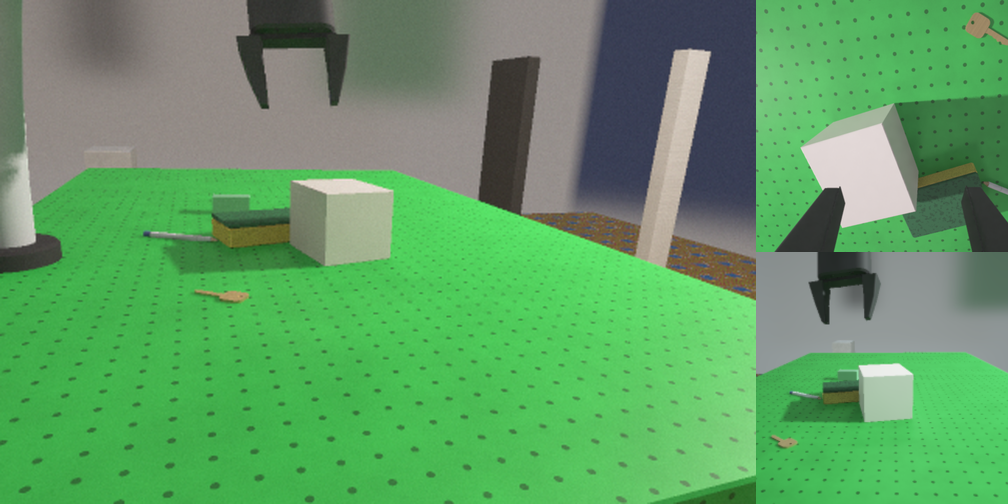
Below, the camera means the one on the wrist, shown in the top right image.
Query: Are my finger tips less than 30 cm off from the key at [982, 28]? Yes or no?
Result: yes
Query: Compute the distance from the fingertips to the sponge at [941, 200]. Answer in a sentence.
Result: I'd put it at 18.6 cm.
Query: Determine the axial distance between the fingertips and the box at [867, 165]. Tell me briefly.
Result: Something like 7.8 cm.
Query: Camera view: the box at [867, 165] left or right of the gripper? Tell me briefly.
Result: Easy: left.
